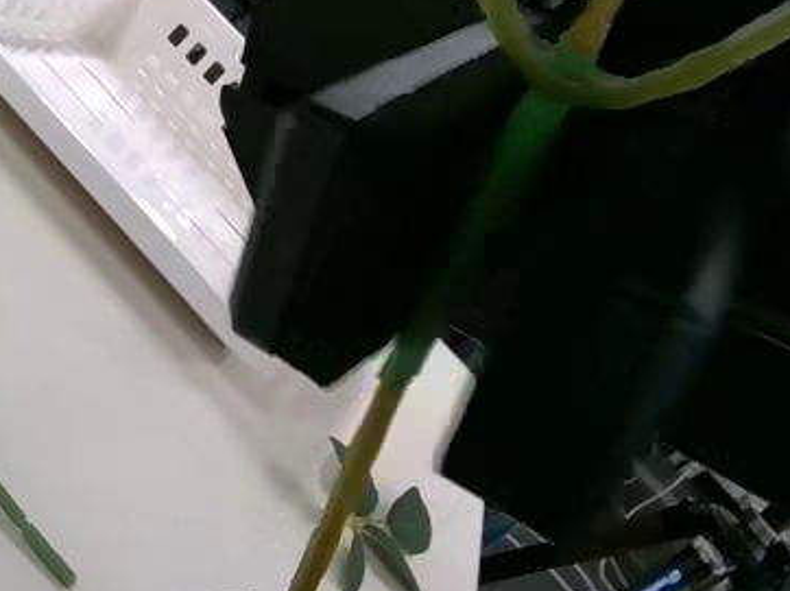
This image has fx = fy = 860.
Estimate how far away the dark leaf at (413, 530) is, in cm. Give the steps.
True span ≈ 3.7 cm
Edge pixels: (398, 500), (424, 551)
Span in pixels = √((424 - 398)² + (551 - 500)²) = 57 px
Distance = focal length · true span / span in pixels = 860 · 3.7 / 57 = 55.8 cm
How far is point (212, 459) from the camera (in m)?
0.485
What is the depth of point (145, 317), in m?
0.543
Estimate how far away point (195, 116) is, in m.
0.805
